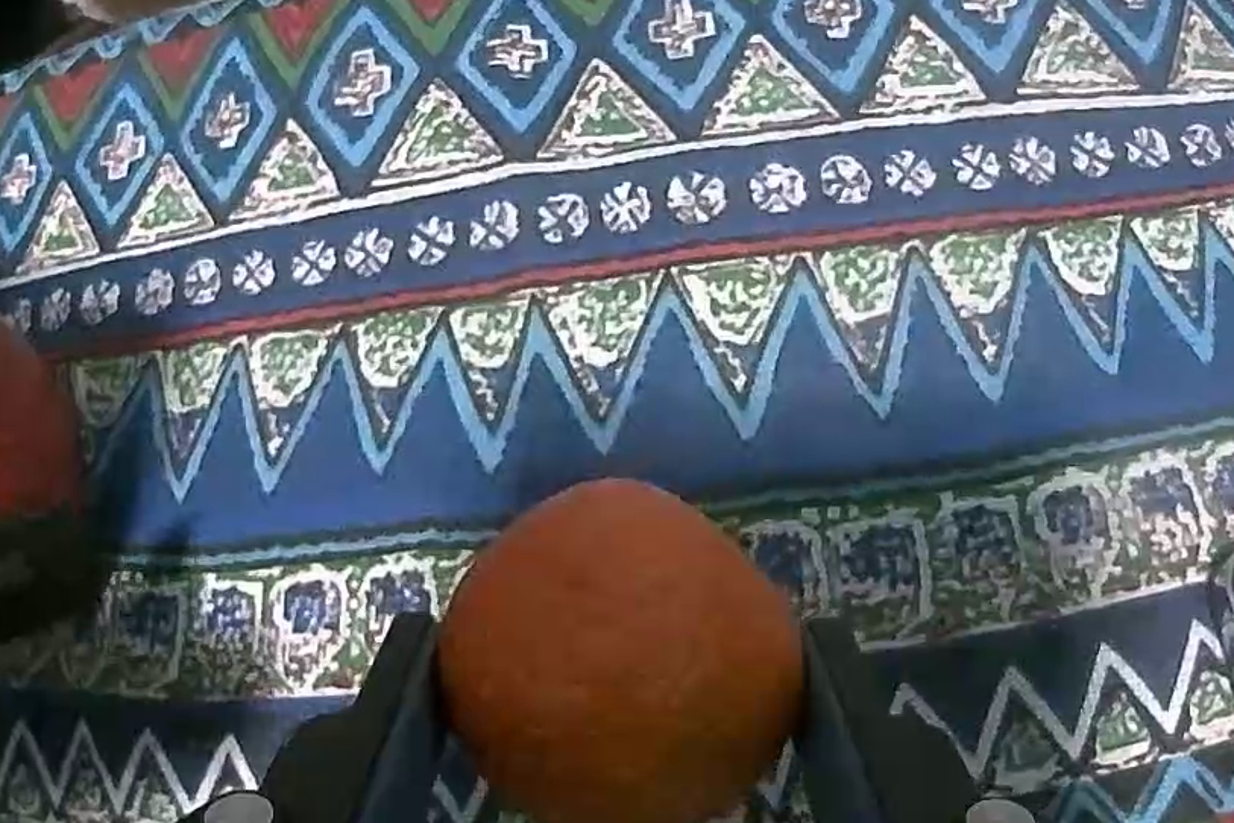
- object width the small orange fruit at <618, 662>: 39 mm
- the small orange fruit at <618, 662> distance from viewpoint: 95 mm
